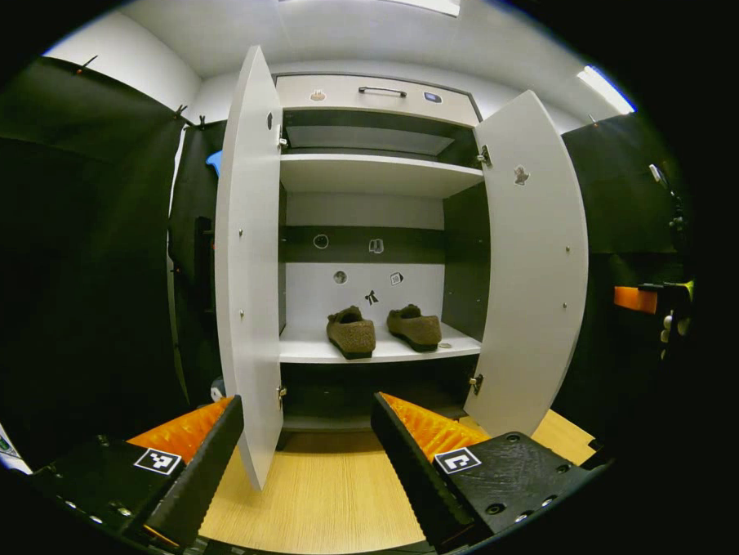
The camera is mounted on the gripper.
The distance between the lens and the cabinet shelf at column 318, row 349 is 20 in.
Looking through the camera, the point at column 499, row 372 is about 17 in away.
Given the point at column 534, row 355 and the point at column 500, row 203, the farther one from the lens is the point at column 500, row 203.
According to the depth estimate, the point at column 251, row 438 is 9 in from the camera.
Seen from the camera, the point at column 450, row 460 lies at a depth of 3 in.
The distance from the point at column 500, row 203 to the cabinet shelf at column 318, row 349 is 20 in.
